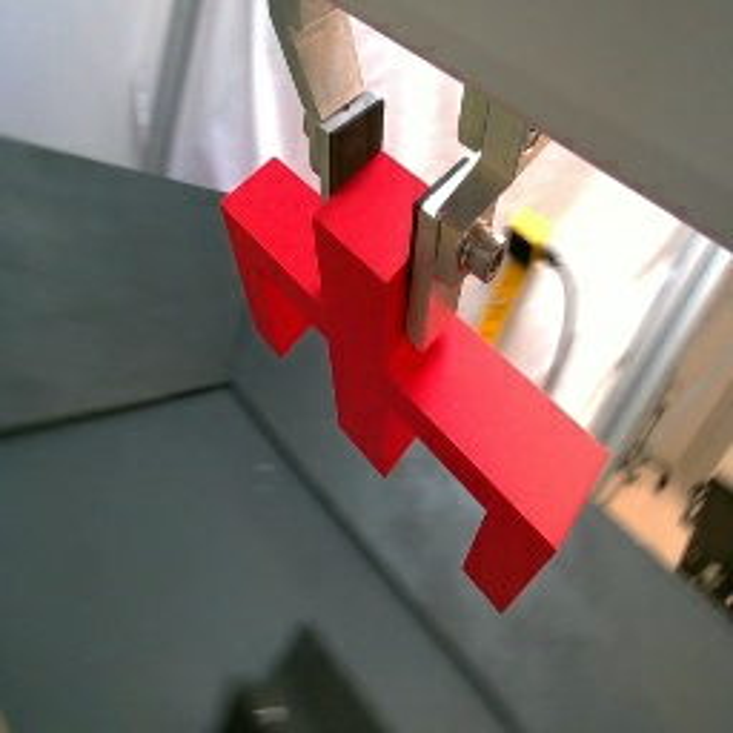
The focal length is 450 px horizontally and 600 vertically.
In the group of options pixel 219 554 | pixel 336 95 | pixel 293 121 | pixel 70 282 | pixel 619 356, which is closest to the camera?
pixel 336 95

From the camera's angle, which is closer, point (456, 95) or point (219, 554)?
point (219, 554)

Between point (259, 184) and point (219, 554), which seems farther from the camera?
point (219, 554)

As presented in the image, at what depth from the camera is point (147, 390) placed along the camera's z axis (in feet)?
1.68

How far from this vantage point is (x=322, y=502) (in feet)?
1.78

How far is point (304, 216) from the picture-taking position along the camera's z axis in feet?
0.58

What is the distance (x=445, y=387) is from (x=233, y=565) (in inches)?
13.40

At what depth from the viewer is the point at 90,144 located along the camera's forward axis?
0.91 metres

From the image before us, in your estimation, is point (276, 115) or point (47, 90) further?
point (47, 90)

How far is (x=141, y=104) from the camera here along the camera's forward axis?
941 millimetres

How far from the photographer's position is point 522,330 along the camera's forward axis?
601 millimetres

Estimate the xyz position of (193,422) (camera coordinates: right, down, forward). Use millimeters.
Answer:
(-196, 47, 533)

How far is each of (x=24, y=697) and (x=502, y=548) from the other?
1.017 feet

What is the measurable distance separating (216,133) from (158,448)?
1.754ft

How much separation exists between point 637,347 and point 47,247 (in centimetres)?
63.9

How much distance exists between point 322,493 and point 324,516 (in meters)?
0.03

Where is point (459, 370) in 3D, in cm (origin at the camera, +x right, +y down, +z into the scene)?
(3.3, 0.0, 14.4)

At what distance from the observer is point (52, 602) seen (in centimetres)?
32.3

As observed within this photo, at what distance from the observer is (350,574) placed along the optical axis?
1.577ft

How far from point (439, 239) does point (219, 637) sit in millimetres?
343

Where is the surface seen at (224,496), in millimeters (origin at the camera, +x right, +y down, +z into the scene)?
(-141, 101, 475)

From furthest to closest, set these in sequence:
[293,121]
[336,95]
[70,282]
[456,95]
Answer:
1. [293,121]
2. [456,95]
3. [70,282]
4. [336,95]

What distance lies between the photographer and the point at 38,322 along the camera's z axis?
42.1 centimetres
